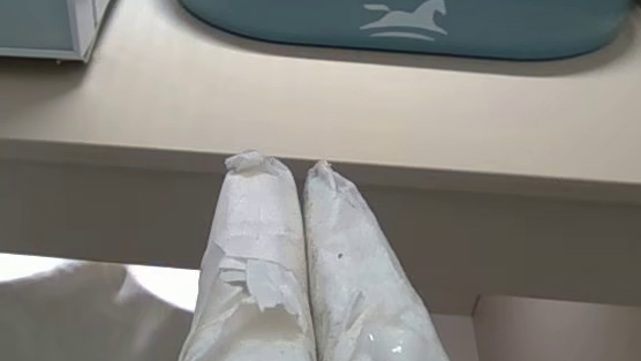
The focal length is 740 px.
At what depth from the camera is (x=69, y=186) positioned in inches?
17.41

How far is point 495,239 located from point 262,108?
16.3cm

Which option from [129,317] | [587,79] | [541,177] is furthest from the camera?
[129,317]

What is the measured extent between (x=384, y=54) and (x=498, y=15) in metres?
0.077

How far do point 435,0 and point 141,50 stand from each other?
0.199 meters

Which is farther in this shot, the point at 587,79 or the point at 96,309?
the point at 96,309

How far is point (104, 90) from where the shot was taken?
18.35 inches

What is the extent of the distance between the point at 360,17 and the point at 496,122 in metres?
0.117

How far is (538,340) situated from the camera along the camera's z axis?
2.488ft

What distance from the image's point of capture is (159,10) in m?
0.559

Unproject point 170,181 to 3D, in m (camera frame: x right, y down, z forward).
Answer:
(-0.090, 0.001, 0.438)

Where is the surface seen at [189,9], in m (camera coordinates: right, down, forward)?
(-0.099, -0.127, 0.562)

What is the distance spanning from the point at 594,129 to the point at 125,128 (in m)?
0.284

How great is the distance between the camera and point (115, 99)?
460 millimetres

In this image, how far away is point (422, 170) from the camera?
1.418 feet

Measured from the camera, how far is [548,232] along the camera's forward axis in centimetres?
46.6

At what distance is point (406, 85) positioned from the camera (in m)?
0.501

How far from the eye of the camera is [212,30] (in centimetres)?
54.3

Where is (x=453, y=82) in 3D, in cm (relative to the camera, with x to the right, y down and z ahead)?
(8.5, -6.4, 51.1)

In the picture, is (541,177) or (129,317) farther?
(129,317)

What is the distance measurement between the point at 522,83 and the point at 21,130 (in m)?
0.322

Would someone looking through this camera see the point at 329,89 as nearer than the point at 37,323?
Yes

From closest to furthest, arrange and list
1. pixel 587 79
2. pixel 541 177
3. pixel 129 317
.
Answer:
pixel 541 177 < pixel 587 79 < pixel 129 317
